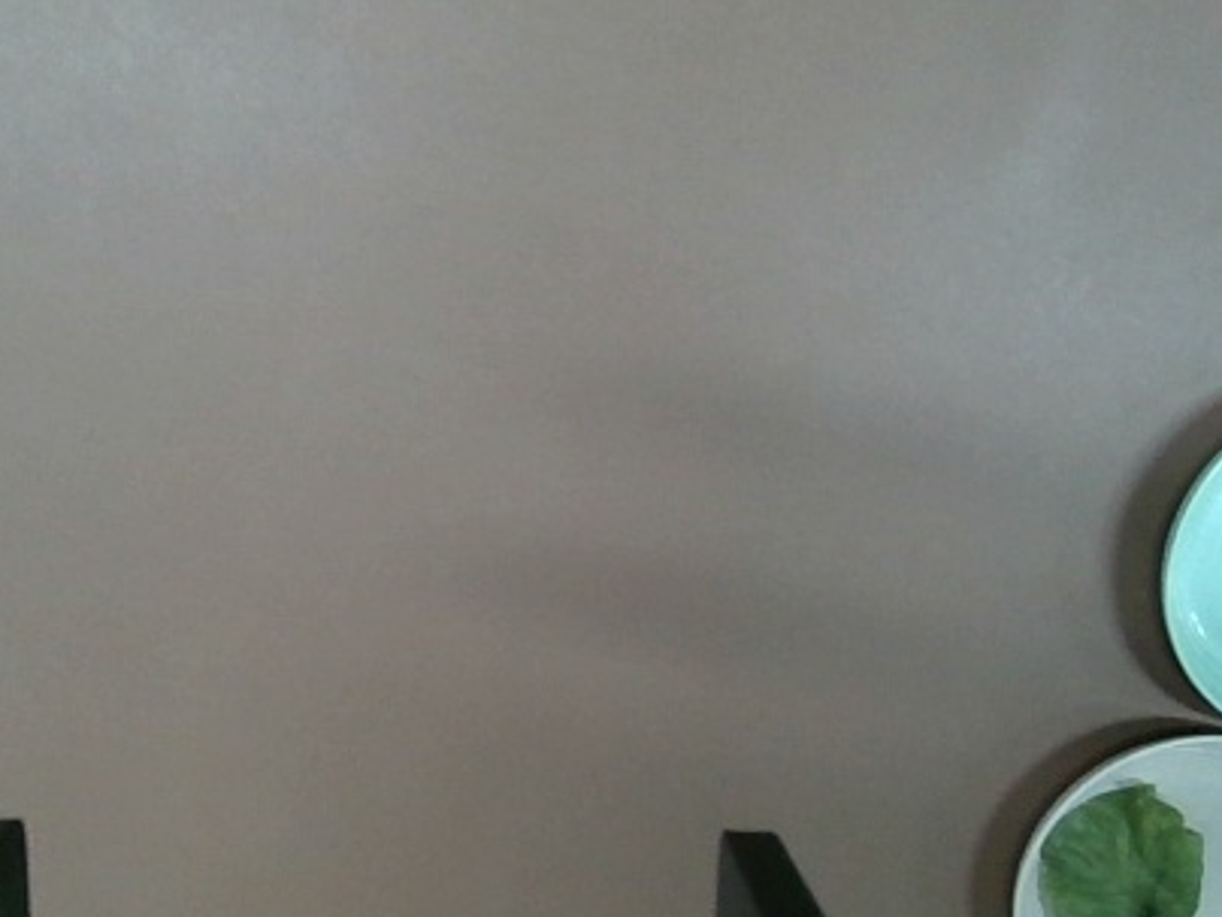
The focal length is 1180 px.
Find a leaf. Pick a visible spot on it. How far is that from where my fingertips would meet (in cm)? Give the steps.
Where the fingertips would meet: pixel (374, 889), depth ≈ 16.4 cm
Leaf: pixel (1120, 870), depth ≈ 64.9 cm
Ahead = object depth − fingertip depth = 64.9 − 16.4 = 48.5 cm
Right of the fingertips ≈ 38.6 cm
Down from the fingertips ≈ 17.5 cm
Total distance = √(ahead² + right² + down²) = √(48.5² + 38.6² + 17.5²) = 64.4 cm
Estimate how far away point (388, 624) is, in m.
0.633
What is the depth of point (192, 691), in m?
0.640
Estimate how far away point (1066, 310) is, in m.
0.604
